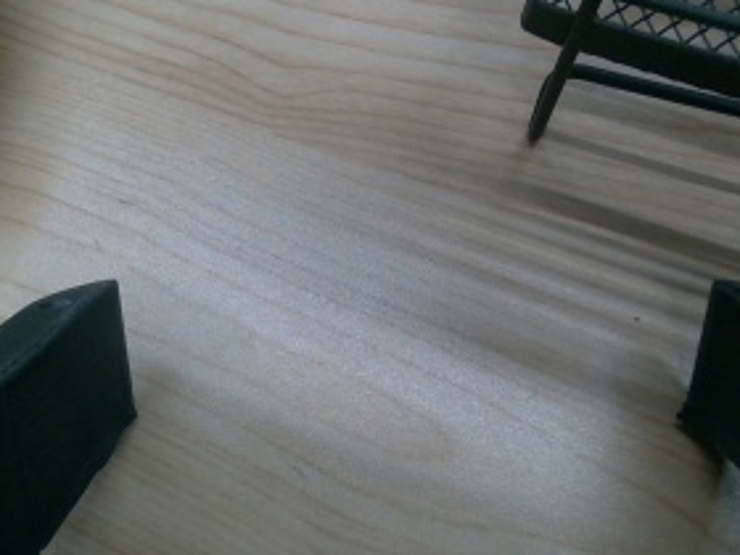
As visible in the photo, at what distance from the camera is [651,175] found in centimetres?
11.6

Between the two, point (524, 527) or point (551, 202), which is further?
point (551, 202)

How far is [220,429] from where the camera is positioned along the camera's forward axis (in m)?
0.094

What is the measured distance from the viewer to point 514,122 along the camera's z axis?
0.400 feet

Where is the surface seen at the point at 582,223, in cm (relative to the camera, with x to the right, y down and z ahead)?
(4.1, -1.1, 11.2)

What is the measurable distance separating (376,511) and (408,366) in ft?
0.078

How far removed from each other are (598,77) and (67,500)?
4.47 inches

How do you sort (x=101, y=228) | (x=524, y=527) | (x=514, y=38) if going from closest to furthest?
(x=524, y=527)
(x=101, y=228)
(x=514, y=38)

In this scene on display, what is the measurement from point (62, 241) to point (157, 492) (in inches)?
2.05

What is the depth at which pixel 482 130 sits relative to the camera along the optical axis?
0.121 meters

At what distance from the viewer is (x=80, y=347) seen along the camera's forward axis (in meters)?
0.070

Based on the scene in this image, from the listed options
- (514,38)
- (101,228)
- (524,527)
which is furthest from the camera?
(514,38)

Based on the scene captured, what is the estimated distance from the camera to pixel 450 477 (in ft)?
0.300

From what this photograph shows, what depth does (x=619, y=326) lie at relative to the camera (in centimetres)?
10.2

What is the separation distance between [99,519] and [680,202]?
118mm

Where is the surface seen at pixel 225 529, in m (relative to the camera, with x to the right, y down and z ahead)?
(-0.022, 0.038, 0.088)

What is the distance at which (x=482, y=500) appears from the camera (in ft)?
0.295

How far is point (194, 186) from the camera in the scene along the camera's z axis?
0.376 feet

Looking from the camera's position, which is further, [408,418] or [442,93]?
[442,93]

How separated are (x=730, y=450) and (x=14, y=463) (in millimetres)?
90

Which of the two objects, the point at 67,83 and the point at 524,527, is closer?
the point at 524,527

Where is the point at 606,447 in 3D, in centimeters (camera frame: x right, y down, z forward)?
(3.8, 2.7, 9.3)

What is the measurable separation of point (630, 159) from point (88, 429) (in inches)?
4.31
